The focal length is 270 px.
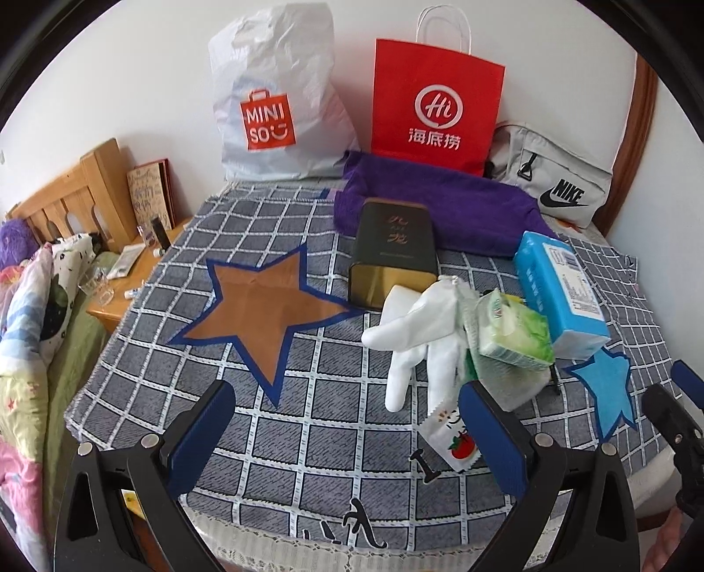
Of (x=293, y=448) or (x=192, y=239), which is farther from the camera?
(x=192, y=239)

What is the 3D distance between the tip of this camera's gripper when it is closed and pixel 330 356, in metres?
0.108

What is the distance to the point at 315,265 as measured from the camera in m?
0.310

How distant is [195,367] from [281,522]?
0.515 feet

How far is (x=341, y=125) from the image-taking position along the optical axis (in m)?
0.383

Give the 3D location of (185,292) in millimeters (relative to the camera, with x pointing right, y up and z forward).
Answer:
(-189, 16, 274)

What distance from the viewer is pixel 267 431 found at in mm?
193

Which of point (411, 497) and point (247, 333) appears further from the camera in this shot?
point (247, 333)

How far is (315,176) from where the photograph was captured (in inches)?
17.19

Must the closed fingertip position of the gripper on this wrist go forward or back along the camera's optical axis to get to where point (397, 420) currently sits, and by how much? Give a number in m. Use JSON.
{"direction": "forward", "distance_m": 0.072}

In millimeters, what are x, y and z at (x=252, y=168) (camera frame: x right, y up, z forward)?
(-173, 248, 423)

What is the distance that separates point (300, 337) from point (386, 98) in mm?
416

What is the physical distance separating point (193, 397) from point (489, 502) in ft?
0.881

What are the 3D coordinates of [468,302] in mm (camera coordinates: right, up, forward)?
(99, 3, 207)

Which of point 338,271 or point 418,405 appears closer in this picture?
point 418,405

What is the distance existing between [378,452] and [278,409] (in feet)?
0.285

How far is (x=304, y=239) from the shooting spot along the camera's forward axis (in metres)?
0.343

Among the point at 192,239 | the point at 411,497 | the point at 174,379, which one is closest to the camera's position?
the point at 411,497

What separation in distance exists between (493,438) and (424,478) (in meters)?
0.129

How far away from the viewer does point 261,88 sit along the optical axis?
0.287 metres

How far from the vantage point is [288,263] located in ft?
1.024

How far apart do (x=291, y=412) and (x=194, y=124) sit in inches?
27.41

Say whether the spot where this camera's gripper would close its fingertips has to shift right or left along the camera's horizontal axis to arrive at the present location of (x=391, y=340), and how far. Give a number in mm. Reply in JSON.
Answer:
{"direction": "right", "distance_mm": 32}

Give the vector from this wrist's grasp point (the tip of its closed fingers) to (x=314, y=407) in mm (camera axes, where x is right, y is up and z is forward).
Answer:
(-27, -47, 78)

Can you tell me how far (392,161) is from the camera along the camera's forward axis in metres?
0.444

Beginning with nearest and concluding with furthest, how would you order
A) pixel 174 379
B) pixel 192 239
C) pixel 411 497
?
pixel 411 497, pixel 174 379, pixel 192 239

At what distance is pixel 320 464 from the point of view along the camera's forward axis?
0.590ft
